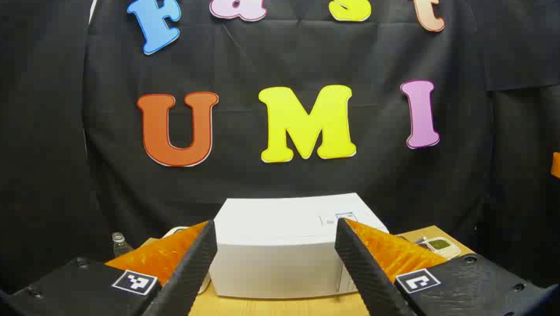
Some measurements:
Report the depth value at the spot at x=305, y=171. 0.864 meters
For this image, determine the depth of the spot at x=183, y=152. 0.809 meters
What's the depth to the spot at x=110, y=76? 0.723 meters
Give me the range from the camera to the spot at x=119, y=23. 0.705 meters
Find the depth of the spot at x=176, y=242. 0.123 meters
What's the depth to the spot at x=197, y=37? 0.763 meters
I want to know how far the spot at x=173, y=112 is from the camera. 0.790 meters
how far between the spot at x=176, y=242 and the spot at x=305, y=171 0.755 meters
